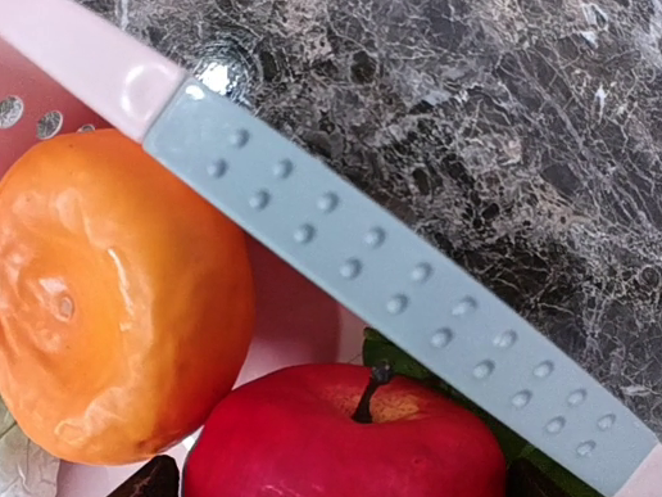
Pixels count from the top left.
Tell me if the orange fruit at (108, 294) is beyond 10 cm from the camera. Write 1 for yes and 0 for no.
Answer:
0
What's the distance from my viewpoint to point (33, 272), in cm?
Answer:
8.0 cm.
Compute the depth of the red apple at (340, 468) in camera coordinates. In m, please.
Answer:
0.068 m.
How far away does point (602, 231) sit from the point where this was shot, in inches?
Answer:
4.8 in.
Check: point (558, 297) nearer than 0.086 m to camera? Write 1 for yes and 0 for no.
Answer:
0
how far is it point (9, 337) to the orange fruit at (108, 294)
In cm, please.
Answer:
3.5 cm.
